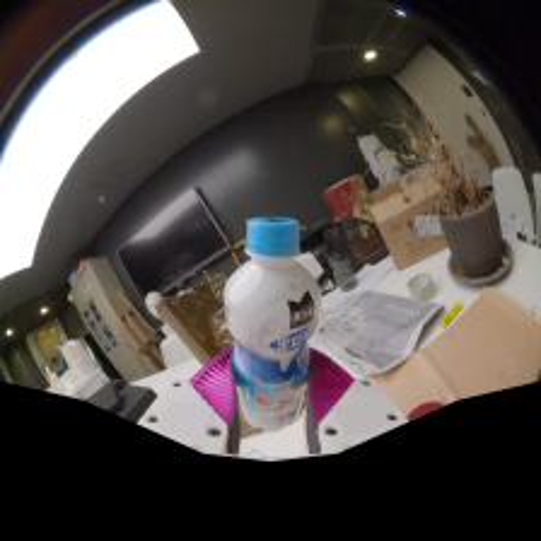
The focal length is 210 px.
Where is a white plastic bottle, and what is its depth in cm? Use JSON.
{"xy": [271, 327], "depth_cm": 9.0}
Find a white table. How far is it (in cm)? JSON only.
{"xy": [433, 327], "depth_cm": 38.6}
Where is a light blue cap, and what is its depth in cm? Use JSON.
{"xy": [274, 237], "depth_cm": 8.9}
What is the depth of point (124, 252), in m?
2.449
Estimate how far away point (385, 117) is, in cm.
220.3
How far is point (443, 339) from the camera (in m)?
0.330
